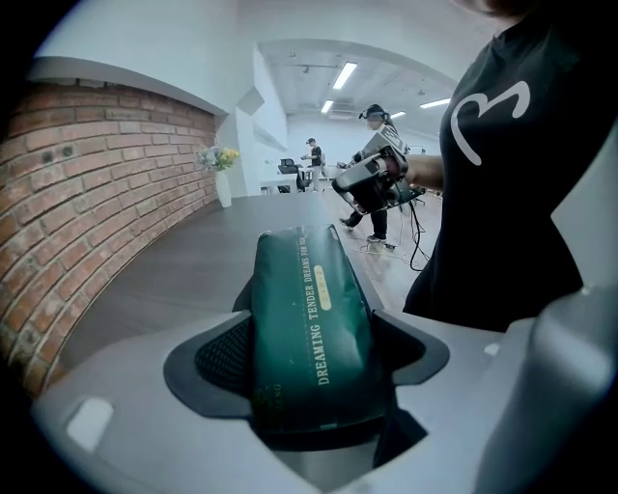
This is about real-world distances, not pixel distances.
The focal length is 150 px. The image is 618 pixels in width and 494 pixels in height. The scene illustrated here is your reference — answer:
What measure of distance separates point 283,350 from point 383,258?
1.832 metres

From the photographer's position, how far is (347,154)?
4.925 m

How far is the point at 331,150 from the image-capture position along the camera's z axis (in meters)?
4.810

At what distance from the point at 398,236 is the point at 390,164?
7.266 feet

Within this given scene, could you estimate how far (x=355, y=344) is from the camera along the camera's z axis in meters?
0.069

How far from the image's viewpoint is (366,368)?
0.198 feet

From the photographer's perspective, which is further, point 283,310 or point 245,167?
point 245,167

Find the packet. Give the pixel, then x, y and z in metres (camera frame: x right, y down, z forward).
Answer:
[314, 329], at (0.002, 0.048, 0.076)

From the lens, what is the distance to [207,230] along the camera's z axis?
1.670 ft

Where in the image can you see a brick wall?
(88,204)

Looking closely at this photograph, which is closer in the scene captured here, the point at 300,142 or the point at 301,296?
the point at 301,296

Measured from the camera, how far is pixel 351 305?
0.084 meters

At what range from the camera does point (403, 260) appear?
5.295 ft

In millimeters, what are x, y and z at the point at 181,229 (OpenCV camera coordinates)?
(-582, -73, 524)

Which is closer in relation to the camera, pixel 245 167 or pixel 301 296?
pixel 301 296

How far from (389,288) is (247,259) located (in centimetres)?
135.6

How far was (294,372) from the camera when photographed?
6.0 centimetres

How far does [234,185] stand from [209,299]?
3.598 ft

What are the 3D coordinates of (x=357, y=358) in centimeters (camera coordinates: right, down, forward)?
(2.5, 6.0, 6.4)
